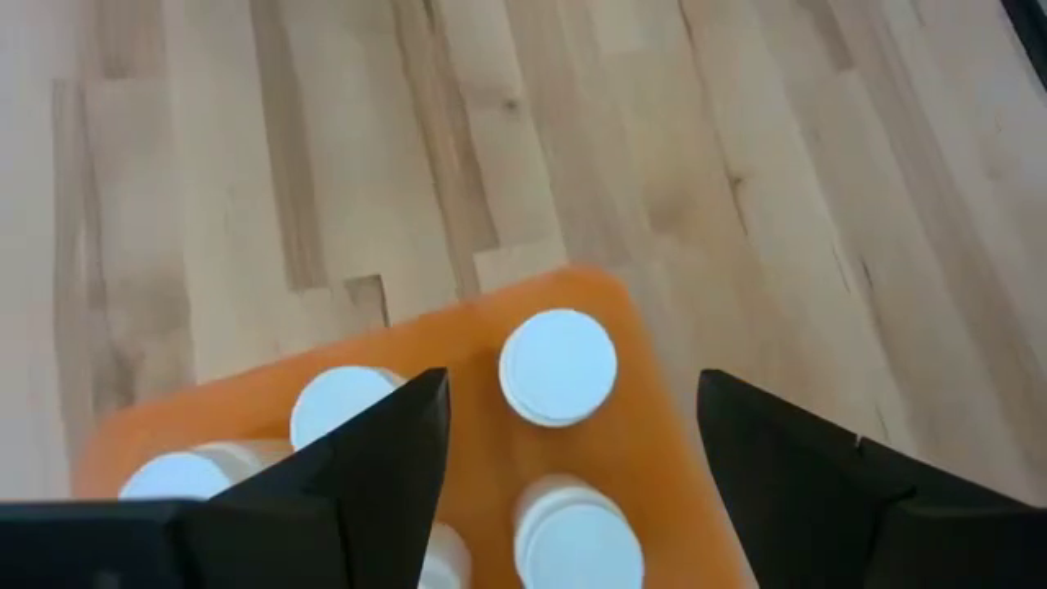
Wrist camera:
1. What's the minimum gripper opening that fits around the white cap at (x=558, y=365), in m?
The width across the white cap at (x=558, y=365) works out to 0.037 m.
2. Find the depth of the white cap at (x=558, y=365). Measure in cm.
The z-distance from the camera to the white cap at (x=558, y=365) is 17.0 cm.
